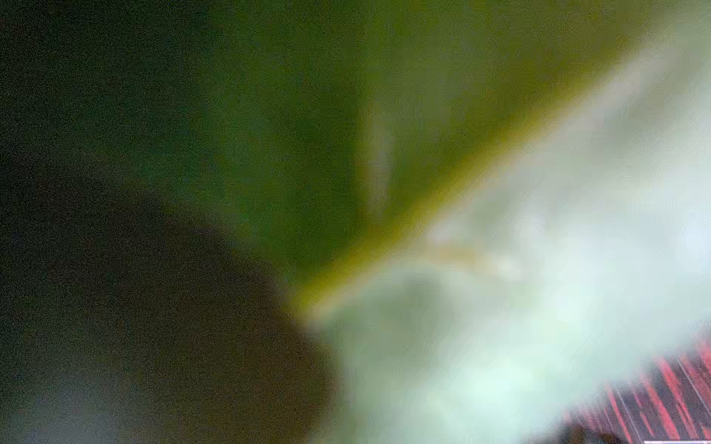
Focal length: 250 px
The distance from the camera to the spot at (x=311, y=379) is 8 centimetres.
As the crow flies, the spot at (x=637, y=417) to the spot at (x=304, y=418) is 73 centimetres.
In camera coordinates, the spot at (x=624, y=403) has a depth of 48 centimetres.
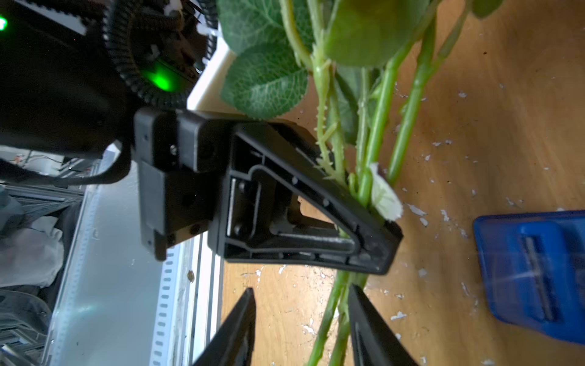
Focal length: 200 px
The distance from the camera to the spot at (x=435, y=312) is 15 centimetres.
As the crow flies, the spot at (x=156, y=324) to the spot at (x=427, y=352) is 36 centimetres.
In camera coordinates, the spot at (x=156, y=324) has a depth of 31 centimetres.
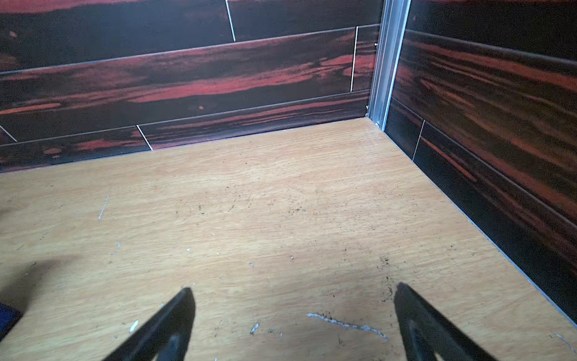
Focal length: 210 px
The distance from the camera to the spot at (x=517, y=275) is 19 centimetres.
As the crow flies, the spot at (x=324, y=279) to the spot at (x=517, y=275) is 18 centimetres.
In camera coordinates, the spot at (x=91, y=35) has a depth of 33 centimetres.
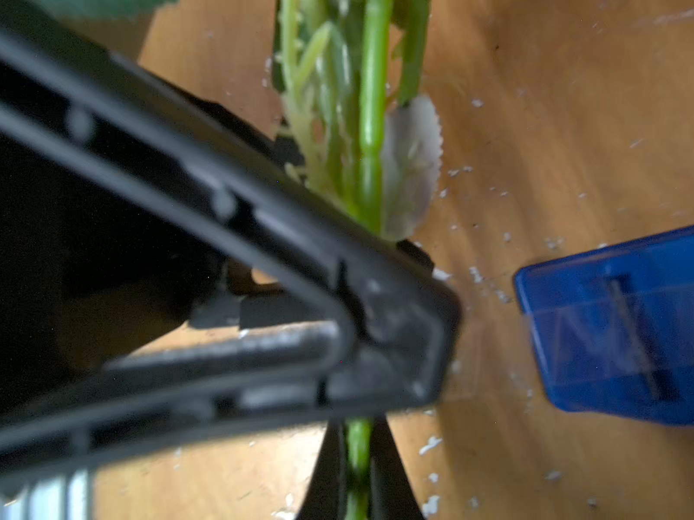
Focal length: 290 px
The distance from the camera to the spot at (x=460, y=489) is 14 centimetres.
As the crow flies, the spot at (x=581, y=202) to the spot at (x=460, y=489) is 15 centimetres.
In camera coordinates, the spot at (x=521, y=38) has a depth of 18 centimetres.
